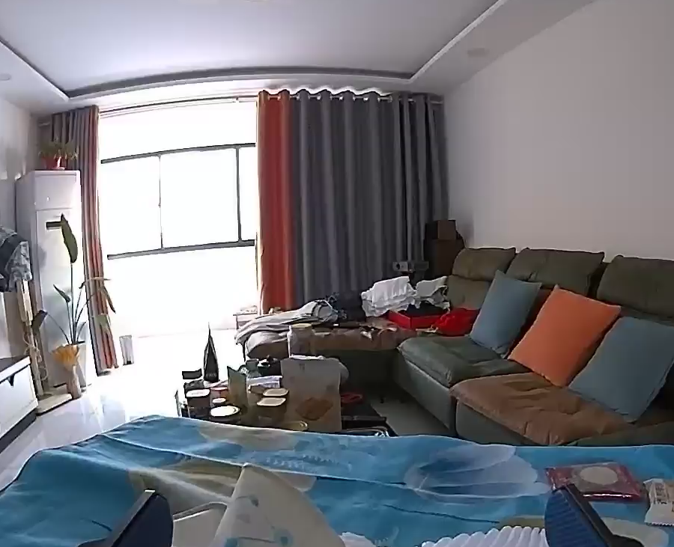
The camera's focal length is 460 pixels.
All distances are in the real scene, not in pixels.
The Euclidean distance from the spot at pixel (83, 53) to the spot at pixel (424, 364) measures 2.98 m.
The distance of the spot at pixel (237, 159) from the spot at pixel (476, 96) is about 2.03 m.
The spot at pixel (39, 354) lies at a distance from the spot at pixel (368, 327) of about 2.24 m.
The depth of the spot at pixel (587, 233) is 2.10 m.
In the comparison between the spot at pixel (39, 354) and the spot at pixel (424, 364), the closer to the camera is the spot at pixel (424, 364).
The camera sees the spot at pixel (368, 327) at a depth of 2.64 m.
